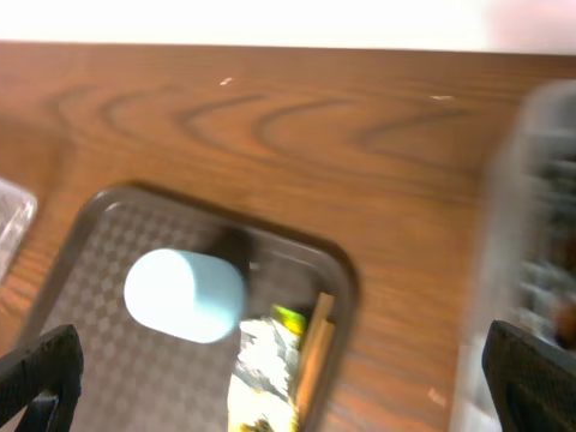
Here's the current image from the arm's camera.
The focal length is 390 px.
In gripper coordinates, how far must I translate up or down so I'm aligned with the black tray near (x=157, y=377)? down 205 mm
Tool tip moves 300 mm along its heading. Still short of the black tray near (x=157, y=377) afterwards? no
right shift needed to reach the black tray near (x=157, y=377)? no
